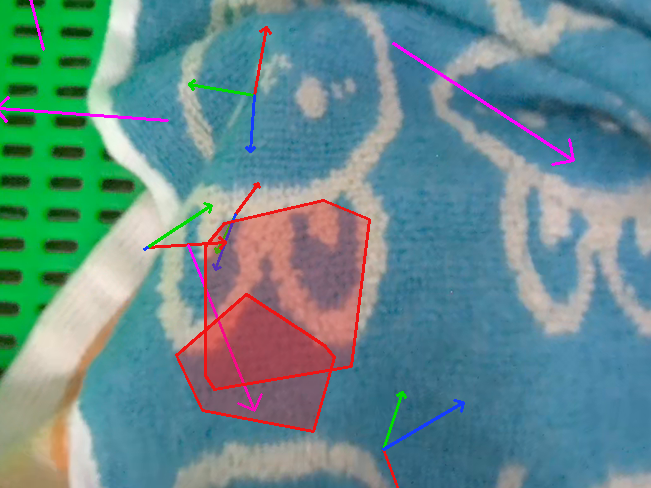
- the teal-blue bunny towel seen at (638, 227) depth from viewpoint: 0.10 m.
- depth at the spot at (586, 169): 0.10 m.
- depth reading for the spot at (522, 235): 0.09 m.
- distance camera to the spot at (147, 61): 0.11 m.
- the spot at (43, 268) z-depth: 0.12 m.
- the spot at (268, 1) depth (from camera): 0.11 m.
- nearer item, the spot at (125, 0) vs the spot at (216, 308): The spot at (216, 308).
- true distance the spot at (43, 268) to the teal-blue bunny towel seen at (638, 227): 0.12 m.
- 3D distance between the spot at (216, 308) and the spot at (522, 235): 0.05 m.
